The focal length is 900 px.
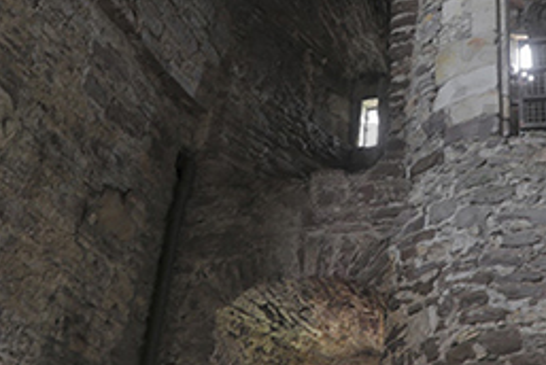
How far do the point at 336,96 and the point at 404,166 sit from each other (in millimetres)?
2246

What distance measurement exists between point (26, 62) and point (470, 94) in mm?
2410

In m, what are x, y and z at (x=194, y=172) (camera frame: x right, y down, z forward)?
(-0.50, -0.07, 6.01)

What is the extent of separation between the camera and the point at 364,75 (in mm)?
7735

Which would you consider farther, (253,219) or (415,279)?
(253,219)

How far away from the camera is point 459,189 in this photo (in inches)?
187

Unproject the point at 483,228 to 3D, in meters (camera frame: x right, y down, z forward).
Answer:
(1.08, 0.24, 4.56)

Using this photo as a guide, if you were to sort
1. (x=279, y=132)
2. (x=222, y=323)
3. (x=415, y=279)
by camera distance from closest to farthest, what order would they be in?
(x=415, y=279) < (x=222, y=323) < (x=279, y=132)

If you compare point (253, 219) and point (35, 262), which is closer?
point (35, 262)

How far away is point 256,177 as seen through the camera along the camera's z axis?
5929 mm

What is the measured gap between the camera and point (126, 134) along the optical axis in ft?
18.2

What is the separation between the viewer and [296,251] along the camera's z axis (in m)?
5.45

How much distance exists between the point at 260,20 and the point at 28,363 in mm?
3154

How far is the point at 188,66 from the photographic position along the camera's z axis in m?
6.02

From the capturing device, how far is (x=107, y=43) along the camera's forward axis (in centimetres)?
545

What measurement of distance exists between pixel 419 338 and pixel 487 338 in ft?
1.25

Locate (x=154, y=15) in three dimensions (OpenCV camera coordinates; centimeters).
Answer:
(-73, -104, 577)

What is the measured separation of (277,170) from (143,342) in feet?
5.08

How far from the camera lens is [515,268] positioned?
14.4ft

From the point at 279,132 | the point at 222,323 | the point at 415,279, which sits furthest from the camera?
the point at 279,132

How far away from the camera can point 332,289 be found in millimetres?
5475

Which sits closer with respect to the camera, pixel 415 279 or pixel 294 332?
pixel 415 279

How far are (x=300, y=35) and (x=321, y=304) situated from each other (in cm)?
239
